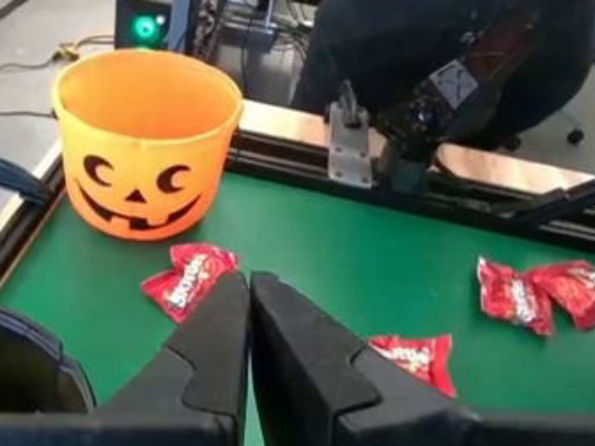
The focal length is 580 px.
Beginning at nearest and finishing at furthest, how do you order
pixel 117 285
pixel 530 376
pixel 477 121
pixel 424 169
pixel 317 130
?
pixel 117 285 → pixel 530 376 → pixel 477 121 → pixel 424 169 → pixel 317 130

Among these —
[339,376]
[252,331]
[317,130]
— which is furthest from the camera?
[317,130]

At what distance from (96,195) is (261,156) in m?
0.250

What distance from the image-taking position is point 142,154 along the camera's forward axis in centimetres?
45.4

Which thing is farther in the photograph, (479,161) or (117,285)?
(479,161)

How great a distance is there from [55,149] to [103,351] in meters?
0.271

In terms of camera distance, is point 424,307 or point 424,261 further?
point 424,261

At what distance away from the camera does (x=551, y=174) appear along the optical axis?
2.650 ft

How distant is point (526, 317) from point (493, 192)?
19.2 cm

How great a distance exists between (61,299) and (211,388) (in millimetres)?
456

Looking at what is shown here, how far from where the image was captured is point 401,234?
2.135ft

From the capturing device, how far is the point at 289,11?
296.4cm

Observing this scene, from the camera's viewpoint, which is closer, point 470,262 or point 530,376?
point 530,376

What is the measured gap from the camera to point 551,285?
0.622m

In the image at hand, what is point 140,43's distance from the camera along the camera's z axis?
214.3 centimetres

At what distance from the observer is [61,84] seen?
49.5 cm

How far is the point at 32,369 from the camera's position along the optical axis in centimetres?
30.8

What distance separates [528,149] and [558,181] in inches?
80.90

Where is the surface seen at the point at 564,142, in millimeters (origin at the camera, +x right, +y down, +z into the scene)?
(1193, -372, 2829)

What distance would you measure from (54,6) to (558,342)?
10.530 ft

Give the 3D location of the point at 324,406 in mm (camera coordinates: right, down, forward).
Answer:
(3, 20, 64)

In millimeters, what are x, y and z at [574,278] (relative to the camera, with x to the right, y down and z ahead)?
(274, 55, 631)

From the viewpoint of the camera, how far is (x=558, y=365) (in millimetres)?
556
